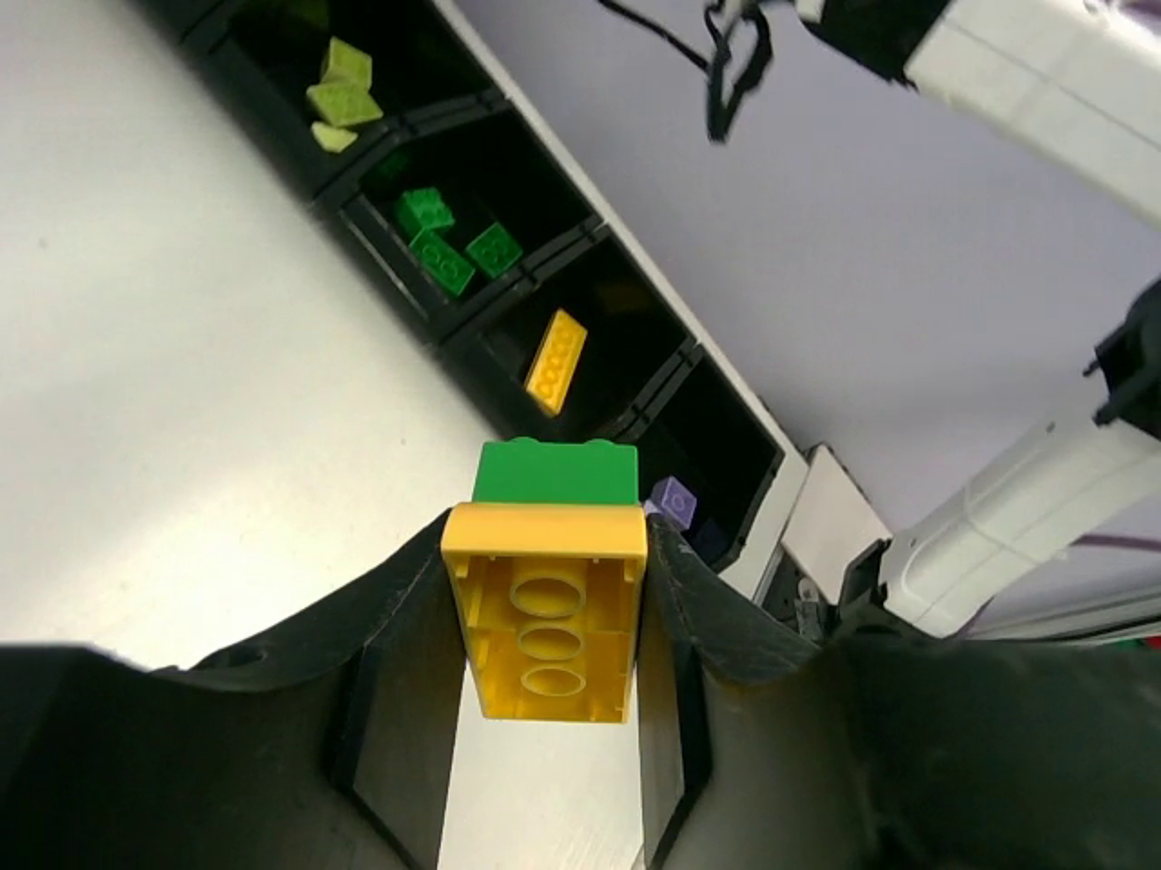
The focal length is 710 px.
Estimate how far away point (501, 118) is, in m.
0.534
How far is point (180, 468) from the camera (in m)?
0.353
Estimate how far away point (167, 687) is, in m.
0.042
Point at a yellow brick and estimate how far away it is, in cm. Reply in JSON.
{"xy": [546, 575], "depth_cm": 11.9}
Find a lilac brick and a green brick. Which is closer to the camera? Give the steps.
Lilac brick: pixel (672, 497), depth ≈ 55.2 cm
Green brick: pixel (521, 472), depth ≈ 13.3 cm
Depths: 13.3 < 55.2
Closer to the camera: green brick
